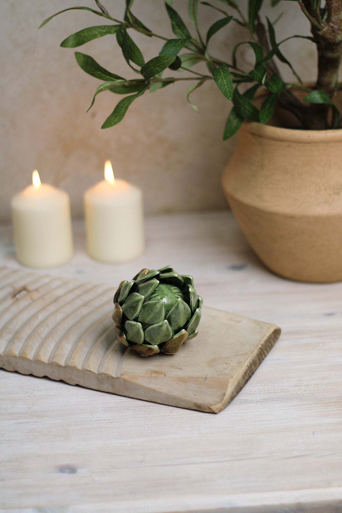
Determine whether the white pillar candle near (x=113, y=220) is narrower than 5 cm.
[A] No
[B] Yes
[A]
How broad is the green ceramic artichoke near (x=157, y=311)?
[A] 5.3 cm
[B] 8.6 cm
[B]
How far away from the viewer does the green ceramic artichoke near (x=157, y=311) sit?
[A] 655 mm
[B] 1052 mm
[A]
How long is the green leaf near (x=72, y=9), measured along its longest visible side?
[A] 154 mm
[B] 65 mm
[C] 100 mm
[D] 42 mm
[B]
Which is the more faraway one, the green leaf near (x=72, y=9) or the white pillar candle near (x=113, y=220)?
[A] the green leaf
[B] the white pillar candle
[B]
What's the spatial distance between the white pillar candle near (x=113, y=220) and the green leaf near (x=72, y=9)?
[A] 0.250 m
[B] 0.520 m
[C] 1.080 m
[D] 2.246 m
[A]
